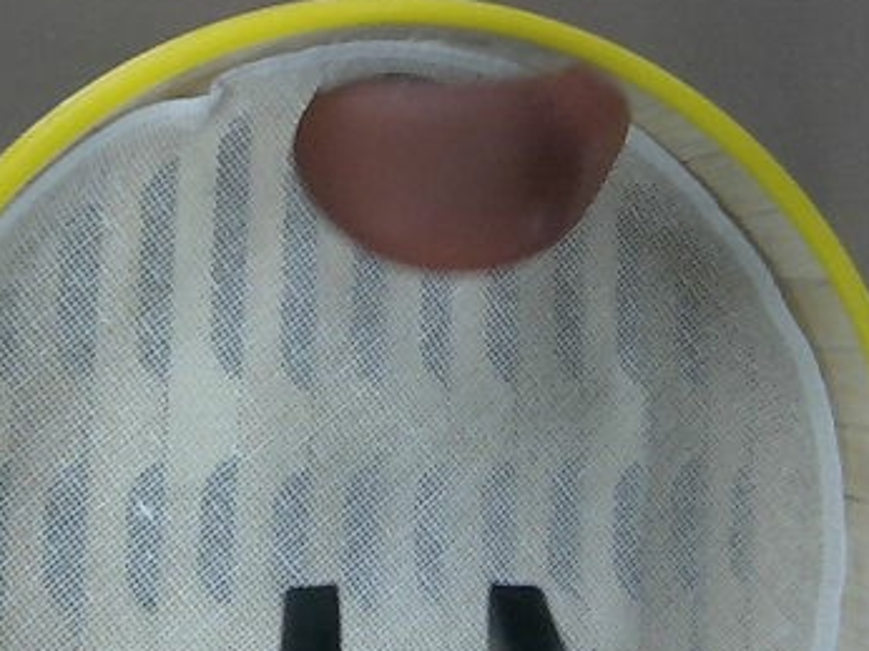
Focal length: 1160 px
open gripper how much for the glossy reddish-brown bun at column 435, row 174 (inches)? I'd put it at 1.7 inches.
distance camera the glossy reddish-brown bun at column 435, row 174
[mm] It's roughly 271 millimetres from the lens.
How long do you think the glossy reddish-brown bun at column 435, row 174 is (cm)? 7.4 centimetres, roughly.
